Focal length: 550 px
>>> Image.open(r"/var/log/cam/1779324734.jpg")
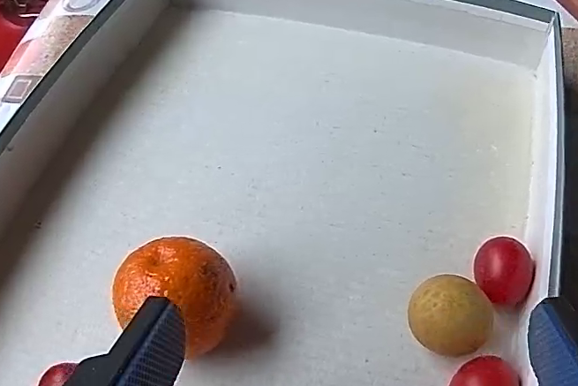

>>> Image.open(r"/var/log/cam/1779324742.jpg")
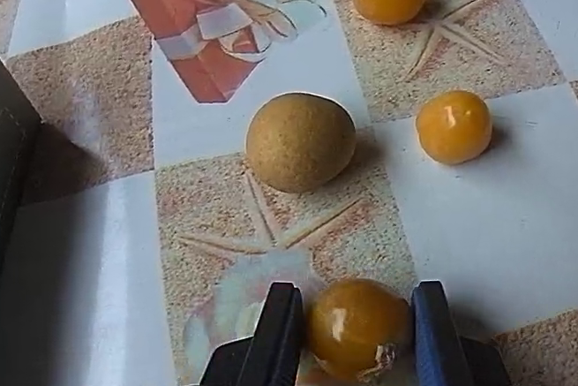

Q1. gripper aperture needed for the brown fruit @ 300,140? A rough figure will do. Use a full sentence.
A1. The real width of the brown fruit @ 300,140 is roughly 27 mm.

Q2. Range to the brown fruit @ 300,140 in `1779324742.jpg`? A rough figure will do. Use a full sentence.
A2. The image puts the brown fruit @ 300,140 in `1779324742.jpg` at a depth of 129 mm.

